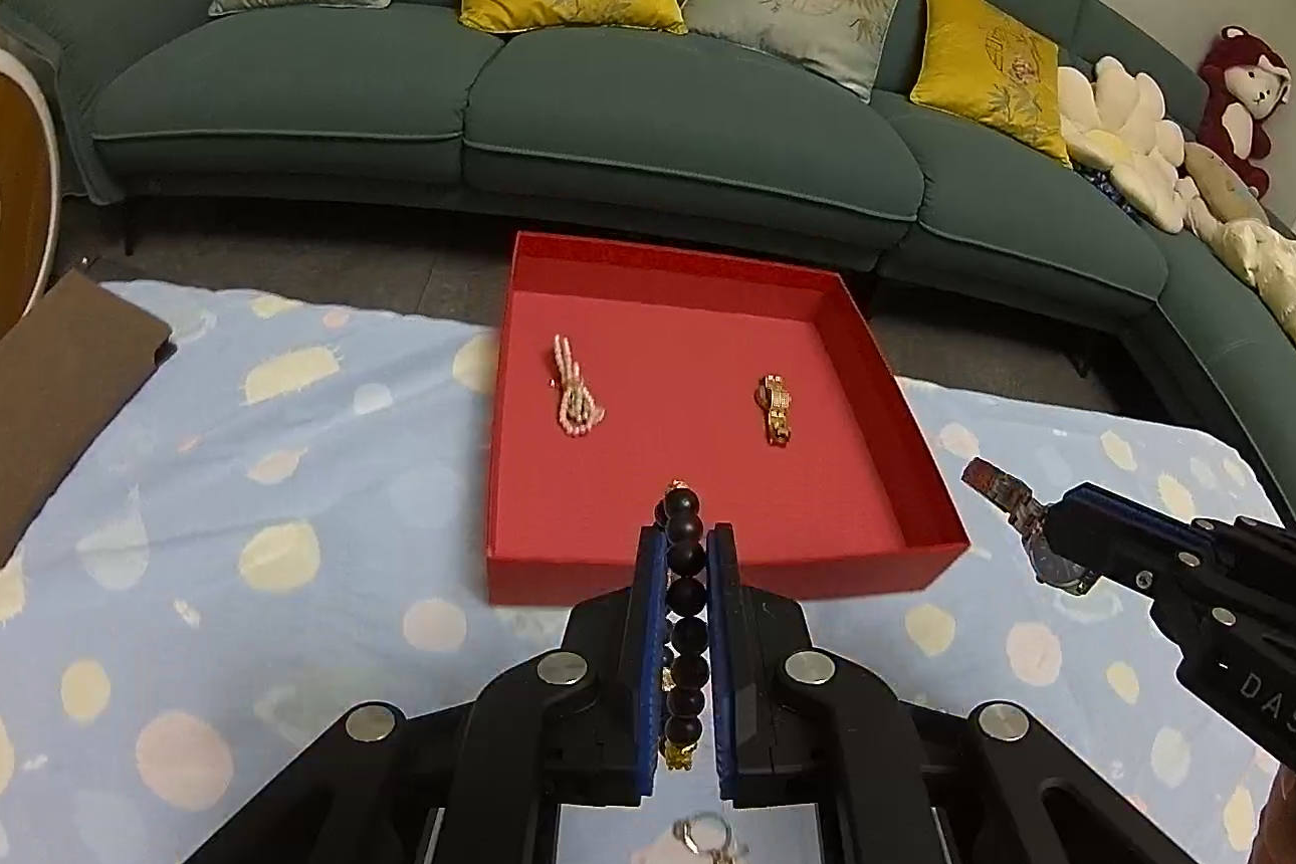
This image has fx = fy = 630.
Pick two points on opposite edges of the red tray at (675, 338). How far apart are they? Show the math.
Actual span ~ 25.1 cm
Edge pixels: (494, 417), (920, 429)
Span in pixels = sqrt((920 - 494)**2 + (429 - 417)**2) = 426 px
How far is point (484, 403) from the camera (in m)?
0.35
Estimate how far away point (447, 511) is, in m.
0.29
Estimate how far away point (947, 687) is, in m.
0.29
